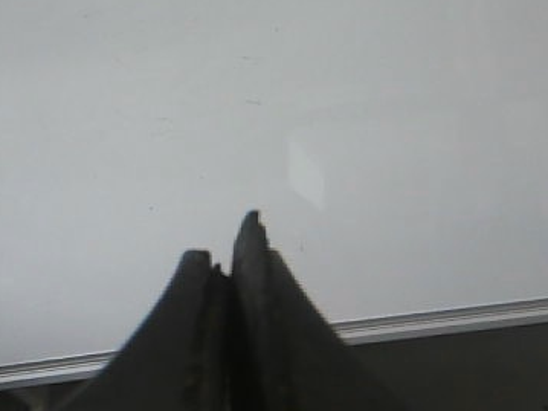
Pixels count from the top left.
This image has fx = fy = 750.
Of the spot at (x=193, y=272) and the spot at (x=69, y=245), the more distant from the viewpoint is the spot at (x=69, y=245).
Seen from the camera, the spot at (x=446, y=190) lies at a depth of 42.2 centimetres.
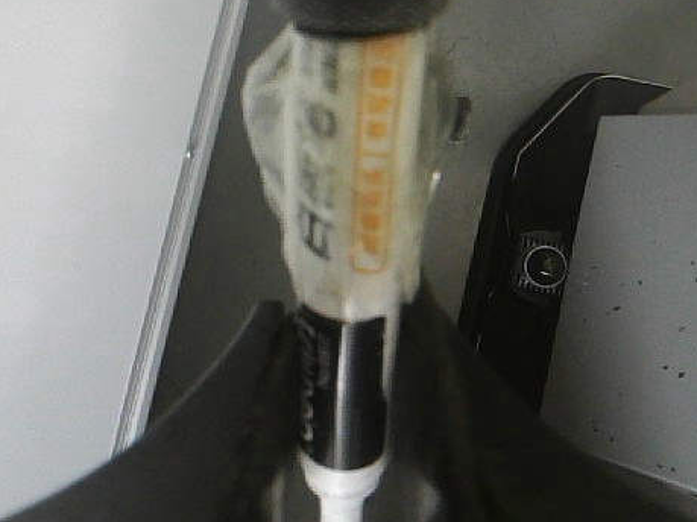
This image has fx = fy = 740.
Of the spot at (x=268, y=405) and the spot at (x=612, y=28), the more distant from the viewpoint is the spot at (x=612, y=28).
Seen from the camera, the spot at (x=504, y=6) lies at a depth of 103.3 centimetres.
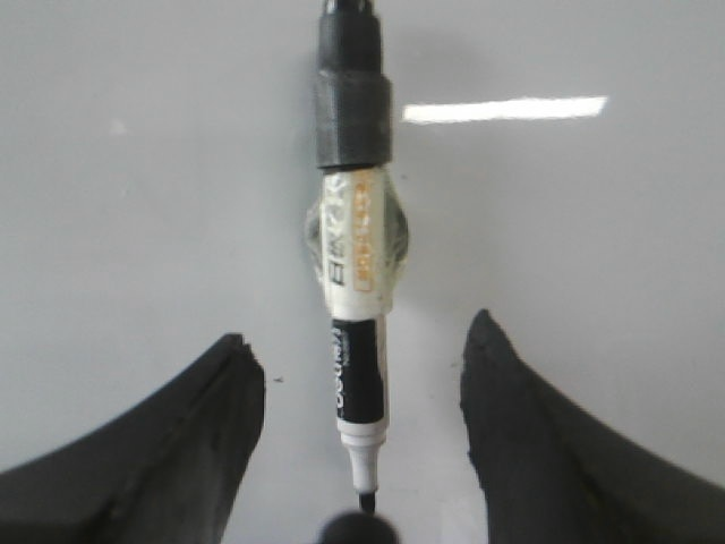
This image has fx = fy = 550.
Of the spot at (x=130, y=141) and the spot at (x=177, y=394), the more distant from the viewpoint is the spot at (x=130, y=141).
Seen from the camera, the spot at (x=16, y=128) lies at a depth of 16.6 centimetres.
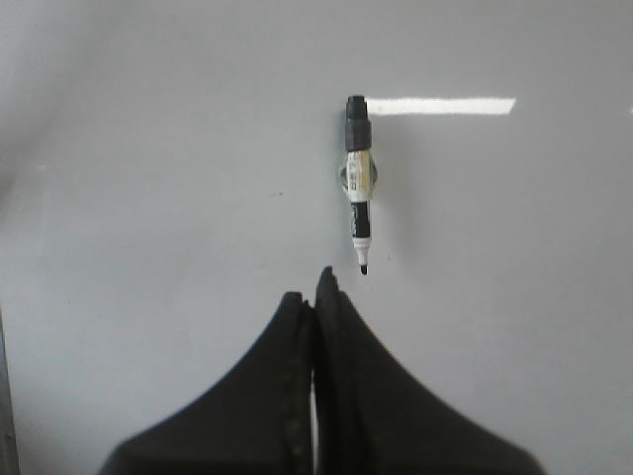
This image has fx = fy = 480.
Of the spot at (x=416, y=441) and the spot at (x=331, y=295), the more distant from the viewpoint is the spot at (x=331, y=295).
Seen from the camera, the spot at (x=337, y=176) lies at a depth of 38.8 centimetres.
